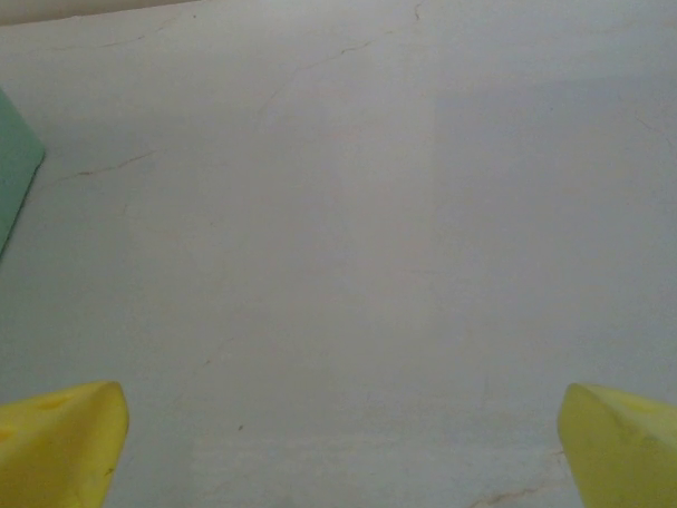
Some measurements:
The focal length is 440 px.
Is the distance from the camera to point x=472, y=273 greater than the distance to point x=514, y=481? Yes or no?
yes
Is the distance from the camera to point x=309, y=402 greater than the distance to point x=219, y=301? Yes or no?
no
Is the distance from the camera to point x=504, y=237 greater than the distance to point x=339, y=382? Yes or no?
yes
